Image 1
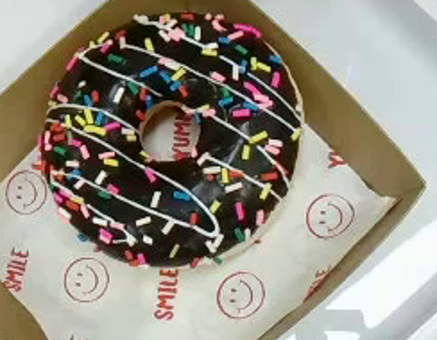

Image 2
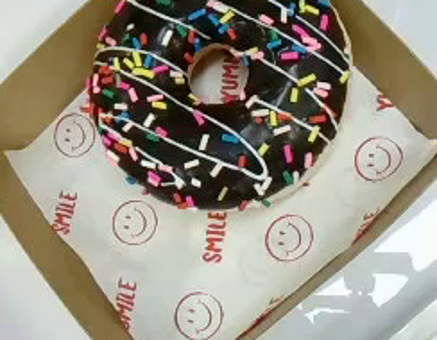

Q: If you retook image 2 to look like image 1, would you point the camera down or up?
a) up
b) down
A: a
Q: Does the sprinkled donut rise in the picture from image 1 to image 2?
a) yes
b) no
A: a
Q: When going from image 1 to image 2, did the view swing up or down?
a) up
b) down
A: b
